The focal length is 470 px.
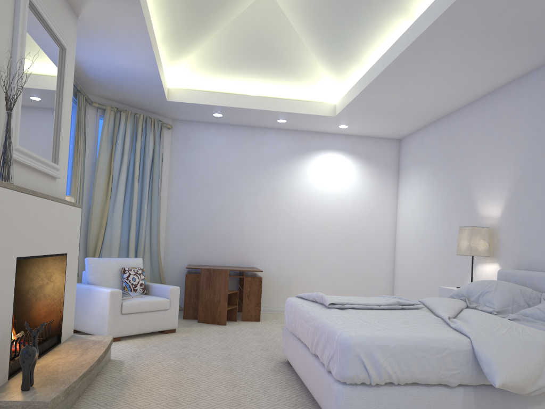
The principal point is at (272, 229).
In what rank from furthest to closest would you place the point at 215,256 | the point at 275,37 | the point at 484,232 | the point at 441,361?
the point at 215,256 > the point at 275,37 > the point at 484,232 > the point at 441,361

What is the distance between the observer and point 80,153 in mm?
4832

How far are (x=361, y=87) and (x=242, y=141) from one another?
2.09 meters

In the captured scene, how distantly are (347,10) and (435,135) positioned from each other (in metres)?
2.13

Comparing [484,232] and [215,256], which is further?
[215,256]

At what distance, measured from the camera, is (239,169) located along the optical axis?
635cm

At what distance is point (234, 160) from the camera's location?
6.34 m

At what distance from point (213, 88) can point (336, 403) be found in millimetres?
4315

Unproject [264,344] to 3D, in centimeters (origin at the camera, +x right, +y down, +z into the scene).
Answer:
(-8, 105, 430)

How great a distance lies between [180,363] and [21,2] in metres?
2.47

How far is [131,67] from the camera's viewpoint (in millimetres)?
4411

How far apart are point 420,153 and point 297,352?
3.81m

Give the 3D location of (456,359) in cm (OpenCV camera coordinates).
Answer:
(88, 62, 224)

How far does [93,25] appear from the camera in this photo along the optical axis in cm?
357

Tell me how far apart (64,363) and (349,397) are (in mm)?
1623

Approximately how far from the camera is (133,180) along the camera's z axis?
5677mm

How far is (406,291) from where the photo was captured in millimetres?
6181

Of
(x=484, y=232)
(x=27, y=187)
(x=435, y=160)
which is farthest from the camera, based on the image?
(x=435, y=160)

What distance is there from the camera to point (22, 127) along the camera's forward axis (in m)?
2.55

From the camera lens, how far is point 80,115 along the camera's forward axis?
4.79 metres

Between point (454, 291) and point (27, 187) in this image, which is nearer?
point (27, 187)

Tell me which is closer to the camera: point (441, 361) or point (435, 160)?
point (441, 361)

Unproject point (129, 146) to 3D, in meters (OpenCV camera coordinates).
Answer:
(-1.70, -0.99, 5.59)
